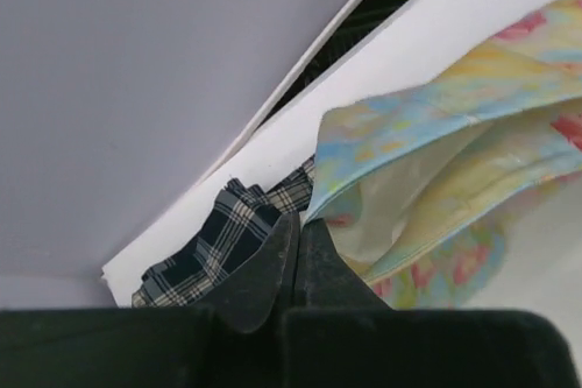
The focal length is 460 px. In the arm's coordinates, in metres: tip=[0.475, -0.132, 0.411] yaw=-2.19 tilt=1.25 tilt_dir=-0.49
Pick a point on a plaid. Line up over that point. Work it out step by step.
Plaid: at (243, 216)
Spot straight below the gripper: (447, 297)
Offset right in the image ≈ -0.208 m
Offset up in the image ≈ 0.091 m
Image right, in the arm's axes = (cos(yaw), sin(yaw)) = (cos(-2.19), sin(-2.19)) = (-0.580, -0.814)
Image up, in the arm's axes = (-sin(yaw), cos(yaw)) = (0.814, -0.580)
Move = offset right × image right + offset up × image up = -0.208 × (-0.580, -0.814) + 0.091 × (0.814, -0.580) = (0.195, 0.117) m
New position = tip + move = (0.475, -0.132) + (0.195, 0.117) = (0.670, -0.015) m
Length of the move = √(0.195² + 0.117²) = 0.227 m
Lined up already (within 0.02 m)? 0.227 ≥ 0.02, so no
